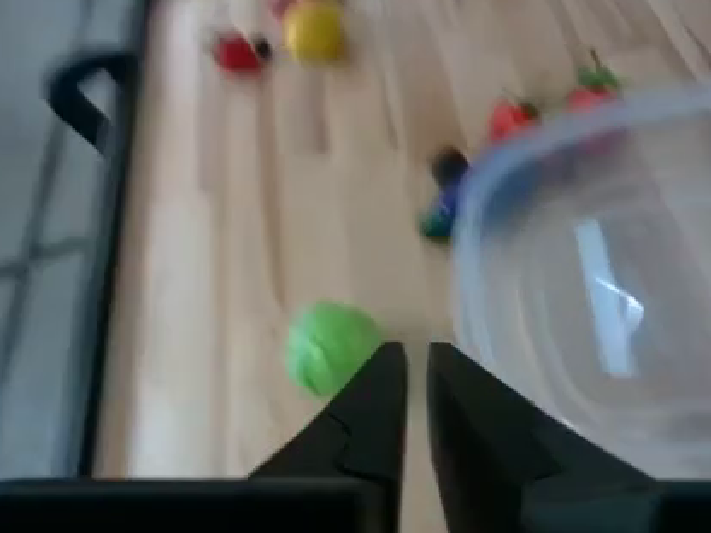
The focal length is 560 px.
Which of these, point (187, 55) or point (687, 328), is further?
point (187, 55)

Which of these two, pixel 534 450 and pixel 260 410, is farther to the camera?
pixel 260 410

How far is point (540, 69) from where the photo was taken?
0.358 metres

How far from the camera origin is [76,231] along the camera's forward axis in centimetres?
218.0

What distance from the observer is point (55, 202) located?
234.3cm

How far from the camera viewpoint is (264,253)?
38.0cm

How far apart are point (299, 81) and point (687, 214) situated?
12.30 inches

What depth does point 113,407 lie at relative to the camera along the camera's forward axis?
1.209 ft

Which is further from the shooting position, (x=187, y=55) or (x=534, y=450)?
(x=187, y=55)

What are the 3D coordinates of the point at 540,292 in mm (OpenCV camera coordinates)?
(96, 14, 282)

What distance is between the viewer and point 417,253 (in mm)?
326

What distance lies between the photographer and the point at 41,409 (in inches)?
69.88

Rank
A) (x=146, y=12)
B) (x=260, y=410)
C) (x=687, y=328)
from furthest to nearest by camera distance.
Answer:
(x=146, y=12)
(x=260, y=410)
(x=687, y=328)

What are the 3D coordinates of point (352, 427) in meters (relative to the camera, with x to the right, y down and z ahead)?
(0.000, 0.021, 0.070)

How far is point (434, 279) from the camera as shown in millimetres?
313

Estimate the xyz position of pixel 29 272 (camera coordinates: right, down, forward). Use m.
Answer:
(-1.253, 0.024, 2.166)

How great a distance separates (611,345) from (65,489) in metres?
0.261

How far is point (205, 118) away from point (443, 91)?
0.218 metres

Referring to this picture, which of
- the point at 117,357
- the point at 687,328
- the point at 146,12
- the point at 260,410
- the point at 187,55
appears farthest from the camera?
the point at 146,12

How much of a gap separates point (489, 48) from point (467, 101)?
50 millimetres

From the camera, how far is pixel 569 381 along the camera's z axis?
0.835ft

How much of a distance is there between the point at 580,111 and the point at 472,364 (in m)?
0.245

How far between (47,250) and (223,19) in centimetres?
195.6
